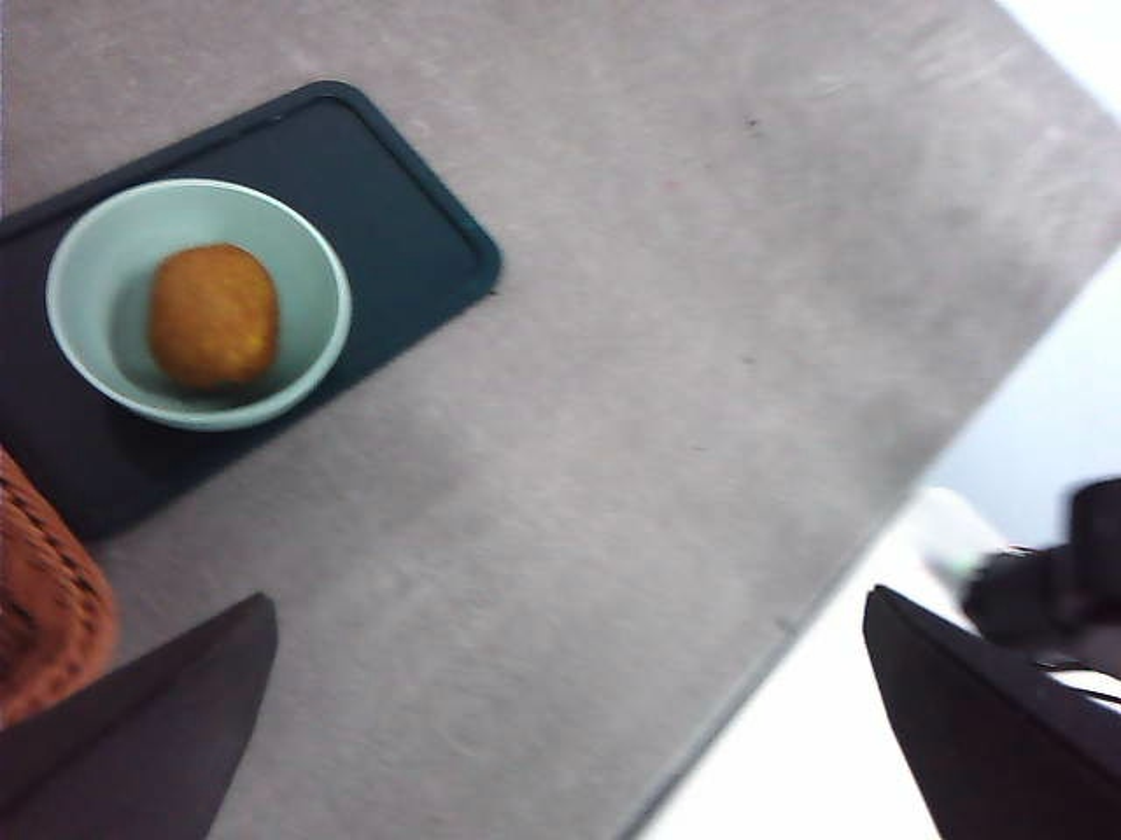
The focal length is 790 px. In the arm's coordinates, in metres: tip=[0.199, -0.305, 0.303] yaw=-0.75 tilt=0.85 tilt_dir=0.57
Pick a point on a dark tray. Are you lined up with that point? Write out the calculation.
Dark tray: at (317, 147)
Where the gripper would land if lowered straight down: (411, 748)
Gap right in the image ≈ -0.083 m
Gap up in the image ≈ 0.321 m
Image right, in the arm's axes = (cos(yaw), sin(yaw)) = (cos(-0.75), sin(-0.75)) = (0.732, -0.682)
Image up, in the arm's axes = (-sin(yaw), cos(yaw)) = (0.682, 0.732)
Move = gap right × image right + gap up × image up = -0.083 × (0.732, -0.682) + 0.321 × (0.682, 0.732) = (0.158, 0.292) m
Goal = tip + move = (0.199, -0.305) + (0.158, 0.292) = (0.357, -0.013) m
Distance to move = √(0.158² + 0.292²) = 0.332 m
Lined up (within 0.02 m)? 0.332 ≥ 0.02, so no
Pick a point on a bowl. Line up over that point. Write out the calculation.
Bowl: at (107, 258)
Where the gripper would land if lowered straight down: (411, 748)
Gap right in the image ≈ -0.160 m
Gap up in the image ≈ 0.204 m
Image right, in the arm's axes = (cos(yaw), sin(yaw)) = (cos(-0.75), sin(-0.75)) = (0.732, -0.682)
Image up, in the arm's axes = (-sin(yaw), cos(yaw)) = (0.682, 0.732)
Move = gap right × image right + gap up × image up = -0.160 × (0.732, -0.682) + 0.204 × (0.682, 0.732) = (0.022, 0.258) m
Goal = tip + move = (0.199, -0.305) + (0.022, 0.258) = (0.221, -0.047) m
Distance to move = √(0.022² + 0.258²) = 0.259 m
Already lined up (within 0.02 m)? 0.259 ≥ 0.02, so no
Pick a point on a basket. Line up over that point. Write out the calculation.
Basket: at (56, 595)
Where the gripper would land if lowered straight down: (411, 748)
Gap right in the image ≈ -0.138 m
Gap up in the image ≈ 0.046 m
Image right, in the arm's axes = (cos(yaw), sin(yaw)) = (cos(-0.75), sin(-0.75)) = (0.732, -0.682)
Image up, in the arm's axes = (-sin(yaw), cos(yaw)) = (0.682, 0.732)
Move = gap right × image right + gap up × image up = -0.138 × (0.732, -0.682) + 0.046 × (0.682, 0.732) = (-0.070, 0.128) m
Goal = tip + move = (0.199, -0.305) + (-0.070, 0.128) = (0.129, -0.177) m
Distance to move = √((-0.070)² + 0.128²) = 0.146 m
Already lined up (within 0.02 m)? 0.146 ≥ 0.02, so no
